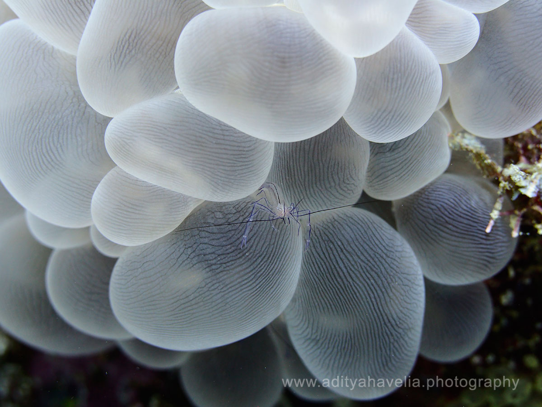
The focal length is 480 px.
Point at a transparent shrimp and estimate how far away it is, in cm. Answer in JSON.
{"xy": [276, 212], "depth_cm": 5.2}
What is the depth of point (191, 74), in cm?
4.2
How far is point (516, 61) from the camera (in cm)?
5.2
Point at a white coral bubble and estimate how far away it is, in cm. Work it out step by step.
Position in the image: (207, 279)
Opposite edges: (114, 311), (301, 244)
Apparent size = √((301 − 114)² + (311 − 244)²) = 199 px
Actual size ≈ 2.2 cm
Distance from the camera = focal length × actual size ÷ apparent size = 480 × 2.2 ÷ 199 = 5.3 cm
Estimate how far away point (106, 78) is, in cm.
4.8
